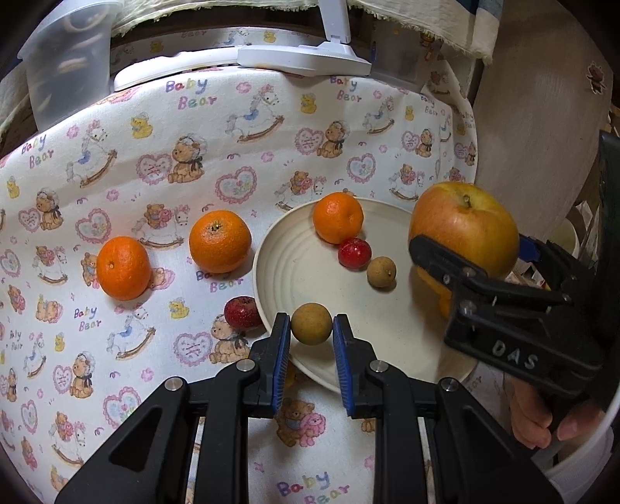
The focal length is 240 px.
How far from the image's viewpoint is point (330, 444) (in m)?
0.110

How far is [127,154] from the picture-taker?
4.76 inches

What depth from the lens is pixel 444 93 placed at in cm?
24.3

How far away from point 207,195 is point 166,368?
13.6cm

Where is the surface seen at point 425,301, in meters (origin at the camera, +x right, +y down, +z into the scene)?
(0.100, 0.036, 0.184)

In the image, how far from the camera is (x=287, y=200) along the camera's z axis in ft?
0.727

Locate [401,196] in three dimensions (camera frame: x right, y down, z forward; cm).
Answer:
(10.9, -7.3, 25.7)

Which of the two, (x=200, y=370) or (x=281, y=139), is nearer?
(x=200, y=370)

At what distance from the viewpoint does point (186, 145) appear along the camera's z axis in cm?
14.3

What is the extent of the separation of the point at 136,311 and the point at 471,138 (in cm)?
43.1

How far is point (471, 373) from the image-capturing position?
14.3 cm

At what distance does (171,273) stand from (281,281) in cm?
9.6

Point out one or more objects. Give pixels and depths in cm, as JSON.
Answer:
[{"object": "small brown fruit", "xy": [311, 324], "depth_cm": 11.6}, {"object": "plate", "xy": [310, 271], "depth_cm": 19.3}]

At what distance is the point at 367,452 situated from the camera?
0.349ft

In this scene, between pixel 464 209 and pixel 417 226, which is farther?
pixel 417 226

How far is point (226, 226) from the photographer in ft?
0.551

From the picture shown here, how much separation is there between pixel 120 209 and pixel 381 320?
22.2 cm
